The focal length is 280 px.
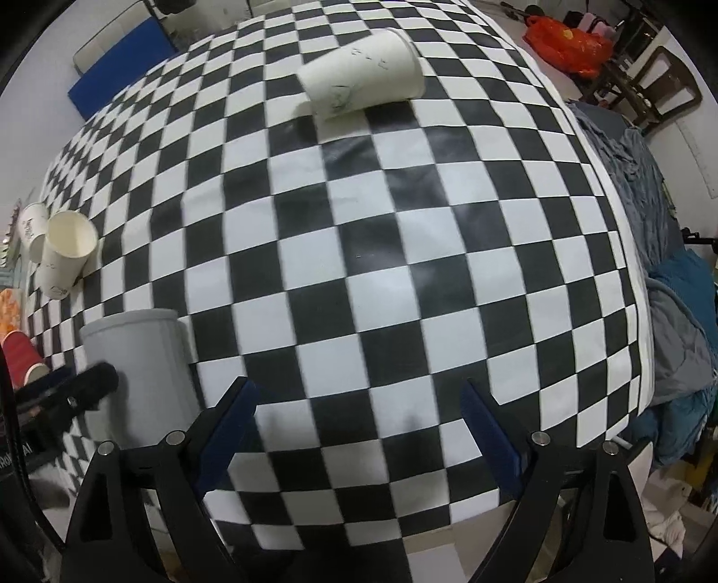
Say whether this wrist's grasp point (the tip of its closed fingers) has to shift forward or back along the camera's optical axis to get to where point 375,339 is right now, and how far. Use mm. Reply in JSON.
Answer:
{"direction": "forward", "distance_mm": 63}

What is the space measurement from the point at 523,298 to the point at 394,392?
0.123m

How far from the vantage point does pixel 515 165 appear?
0.651ft

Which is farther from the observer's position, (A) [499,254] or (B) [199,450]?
(A) [499,254]

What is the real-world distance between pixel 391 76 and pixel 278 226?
0.492 ft

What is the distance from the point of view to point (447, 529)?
17.6cm

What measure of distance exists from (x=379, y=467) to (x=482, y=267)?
0.170 m

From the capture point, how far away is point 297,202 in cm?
20.3

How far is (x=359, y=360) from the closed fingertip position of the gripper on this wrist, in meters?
0.063

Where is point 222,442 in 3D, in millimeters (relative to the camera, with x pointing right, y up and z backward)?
(-44, -45, -74)

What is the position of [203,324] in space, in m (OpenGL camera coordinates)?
(-0.123, -0.016, -0.198)

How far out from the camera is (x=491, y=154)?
0.655 ft

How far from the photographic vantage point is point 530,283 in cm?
19.1

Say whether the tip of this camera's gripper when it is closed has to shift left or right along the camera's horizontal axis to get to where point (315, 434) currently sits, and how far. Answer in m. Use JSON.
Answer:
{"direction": "left", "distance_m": 0.032}

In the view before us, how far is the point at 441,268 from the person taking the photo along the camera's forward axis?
194mm

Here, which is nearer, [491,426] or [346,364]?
[491,426]

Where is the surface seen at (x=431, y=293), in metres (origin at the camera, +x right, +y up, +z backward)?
(0.053, 0.008, -0.193)

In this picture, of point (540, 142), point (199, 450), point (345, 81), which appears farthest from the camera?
point (540, 142)

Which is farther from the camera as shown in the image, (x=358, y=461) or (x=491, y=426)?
(x=358, y=461)

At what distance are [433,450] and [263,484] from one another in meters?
0.142

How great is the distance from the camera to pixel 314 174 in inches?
8.02

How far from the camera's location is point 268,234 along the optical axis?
202mm

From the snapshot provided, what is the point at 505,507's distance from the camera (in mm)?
175

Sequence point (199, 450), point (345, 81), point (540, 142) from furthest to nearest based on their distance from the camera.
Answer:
point (540, 142) > point (345, 81) > point (199, 450)

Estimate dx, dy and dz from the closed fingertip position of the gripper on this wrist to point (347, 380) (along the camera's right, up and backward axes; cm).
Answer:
(-0.8, -1.7, -6.2)

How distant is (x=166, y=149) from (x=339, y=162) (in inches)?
8.05

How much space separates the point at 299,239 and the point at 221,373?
4.75 inches
